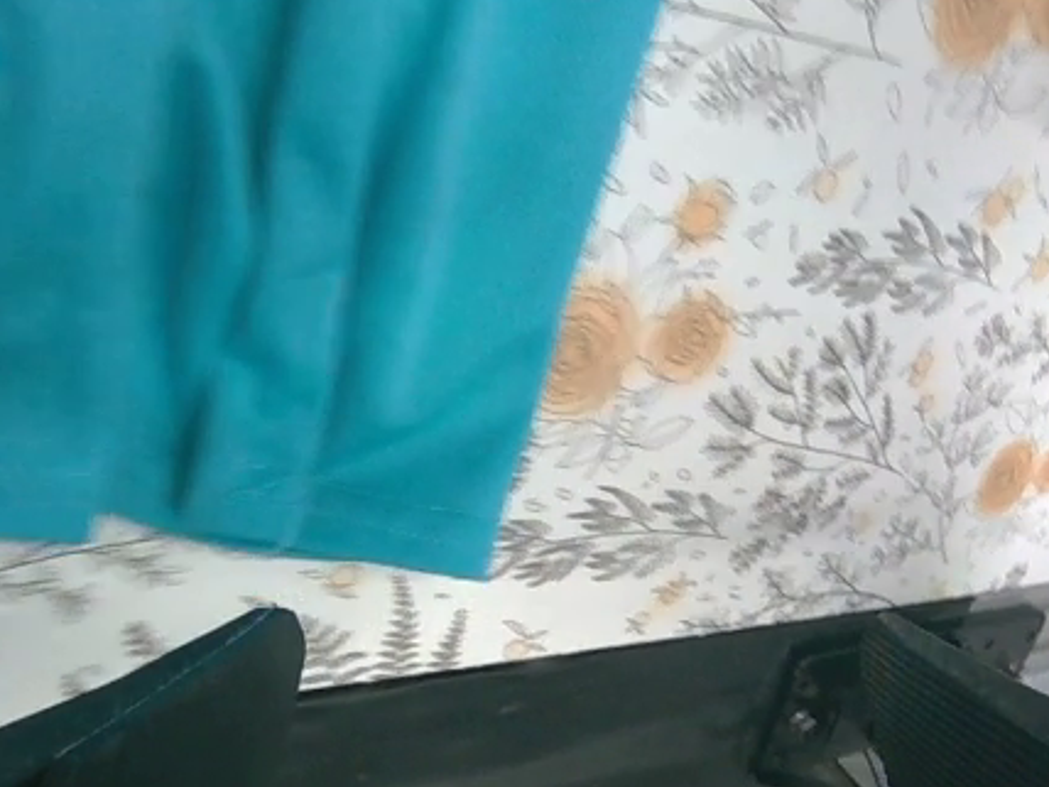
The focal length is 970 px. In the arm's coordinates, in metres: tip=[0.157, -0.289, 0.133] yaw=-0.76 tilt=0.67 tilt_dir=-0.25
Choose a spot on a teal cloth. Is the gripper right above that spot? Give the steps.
Teal cloth: at (204, 212)
Spot straight below the gripper: (324, 398)
Offset right in the picture ≈ -0.017 m
Offset up in the picture ≈ 0.044 m
Picture right, in the arm's axes = (cos(yaw), sin(yaw)) = (cos(-0.76), sin(-0.76)) = (0.725, -0.689)
Picture up, in the arm's axes = (-sin(yaw), cos(yaw)) = (0.689, 0.725)
Move = offset right × picture right + offset up × picture up = -0.017 × (0.725, -0.689) + 0.044 × (0.689, 0.725) = (0.018, 0.044) m
New position = tip + move = (0.157, -0.289) + (0.018, 0.044) = (0.175, -0.245) m
Length of the move = √(0.018² + 0.044²) = 0.048 m
Lined up (within 0.02 m)? 0.048 ≥ 0.02, so no
